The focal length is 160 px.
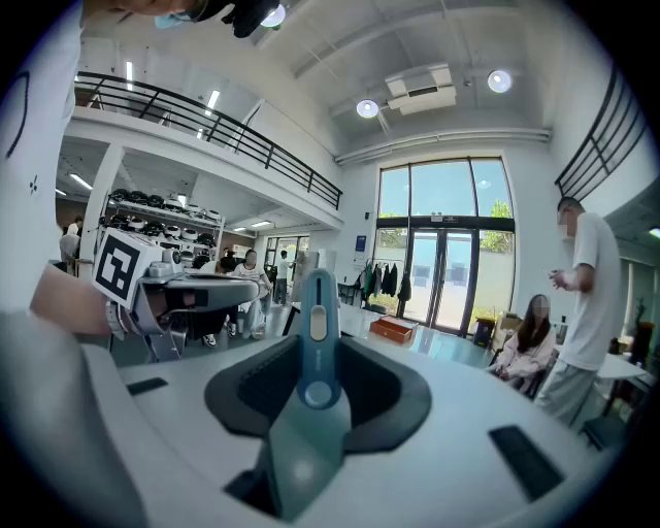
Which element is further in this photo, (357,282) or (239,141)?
(357,282)

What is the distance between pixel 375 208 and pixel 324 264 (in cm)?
222.0

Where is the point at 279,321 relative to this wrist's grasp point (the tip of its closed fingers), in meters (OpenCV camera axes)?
(-0.930, 1.211, 3.108)

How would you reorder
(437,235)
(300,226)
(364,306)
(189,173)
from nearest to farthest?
1. (189,173)
2. (437,235)
3. (364,306)
4. (300,226)

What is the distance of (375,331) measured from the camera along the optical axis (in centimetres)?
92.5

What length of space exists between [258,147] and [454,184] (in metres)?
4.730

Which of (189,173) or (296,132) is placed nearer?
(189,173)

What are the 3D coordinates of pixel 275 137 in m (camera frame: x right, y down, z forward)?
(-1.113, -2.981, 3.007)

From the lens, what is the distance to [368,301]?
167.61 inches

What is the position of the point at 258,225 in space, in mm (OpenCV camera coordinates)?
(-2214, -1307, 5028)

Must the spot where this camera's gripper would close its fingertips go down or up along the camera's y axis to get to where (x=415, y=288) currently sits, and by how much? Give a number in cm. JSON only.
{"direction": "down", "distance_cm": 56.6}

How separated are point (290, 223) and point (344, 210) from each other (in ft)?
6.981

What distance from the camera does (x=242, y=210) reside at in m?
4.533

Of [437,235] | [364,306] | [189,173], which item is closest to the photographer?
[189,173]

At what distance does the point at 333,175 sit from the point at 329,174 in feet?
0.678

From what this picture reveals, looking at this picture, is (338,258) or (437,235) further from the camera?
(338,258)

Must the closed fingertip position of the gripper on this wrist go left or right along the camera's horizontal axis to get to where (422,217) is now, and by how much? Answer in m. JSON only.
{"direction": "right", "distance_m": 2.523}

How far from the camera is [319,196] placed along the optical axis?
4208mm

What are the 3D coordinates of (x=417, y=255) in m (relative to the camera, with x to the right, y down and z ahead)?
(2.367, -0.206, 3.554)

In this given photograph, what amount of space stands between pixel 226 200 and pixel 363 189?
3979 millimetres

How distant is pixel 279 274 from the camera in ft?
15.920

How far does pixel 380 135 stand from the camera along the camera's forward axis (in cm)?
391.4

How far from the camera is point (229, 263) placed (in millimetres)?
1521

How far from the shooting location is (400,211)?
389.4 cm

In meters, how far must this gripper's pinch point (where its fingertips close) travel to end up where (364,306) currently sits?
4.446

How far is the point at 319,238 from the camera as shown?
5289mm

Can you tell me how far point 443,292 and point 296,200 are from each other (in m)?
4.027
